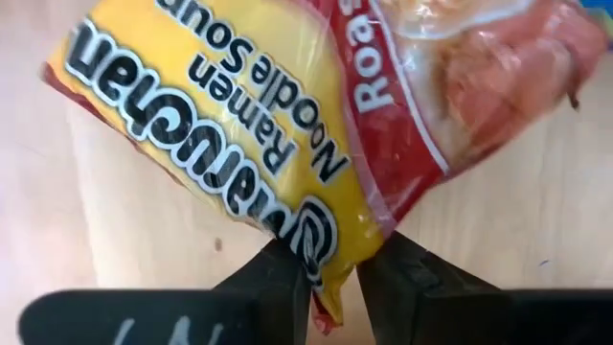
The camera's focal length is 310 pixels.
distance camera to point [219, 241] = 13 cm
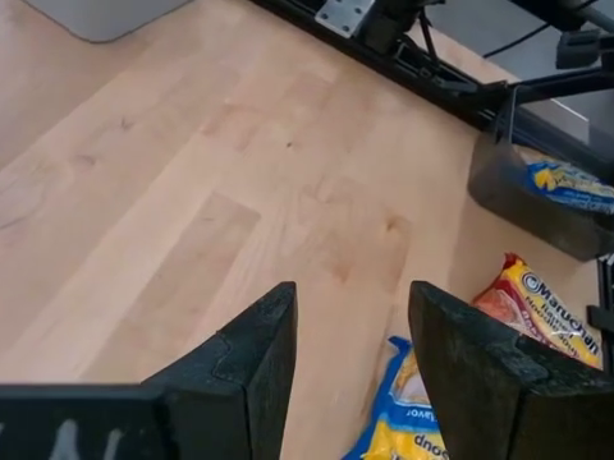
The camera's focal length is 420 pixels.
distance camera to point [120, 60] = 41 cm
